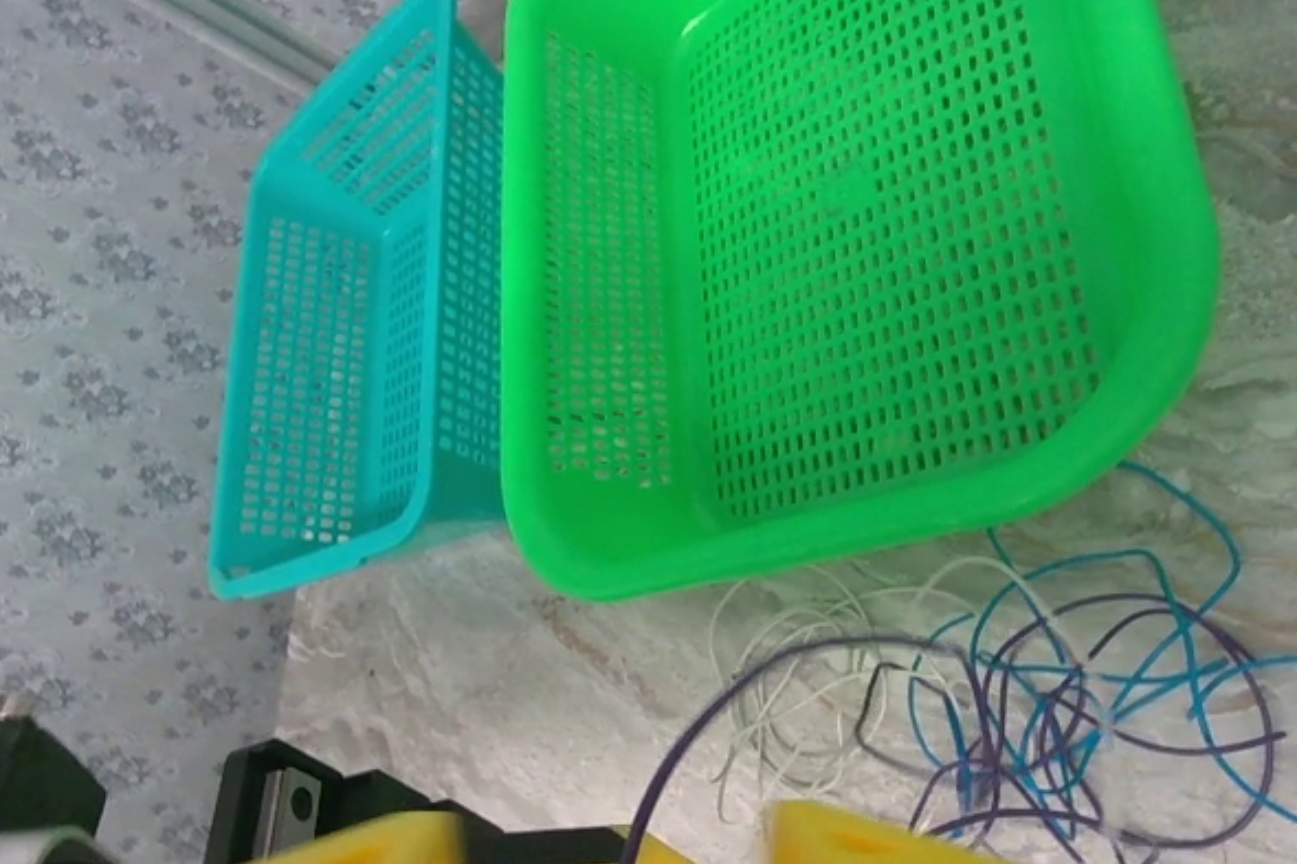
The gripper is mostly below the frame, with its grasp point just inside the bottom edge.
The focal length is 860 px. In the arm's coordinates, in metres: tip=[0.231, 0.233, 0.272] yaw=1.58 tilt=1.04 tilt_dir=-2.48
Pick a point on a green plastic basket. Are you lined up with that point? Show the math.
Green plastic basket: pixel (862, 258)
Spot straight below the gripper: (1202, 808)
Error right in the picture ≈ -0.078 m
Error up in the picture ≈ 0.230 m
Picture right, in the arm's axes = (cos(yaw), sin(yaw)) = (cos(1.58), sin(1.58)) = (-0.009, 1.000)
Picture up, in the arm's axes = (-sin(yaw), cos(yaw)) = (-1.000, -0.009)
Move = error right × picture right + error up × picture up = -0.078 × (-0.009, 1.000) + 0.230 × (-1.000, -0.009) = (-0.229, -0.080) m
New position = tip + move = (0.231, 0.233) + (-0.229, -0.080) = (0.002, 0.153) m
Distance to move = √((-0.229)² + (-0.080)²) = 0.243 m
Lined up (within 0.02 m)? 0.243 ≥ 0.02, so no
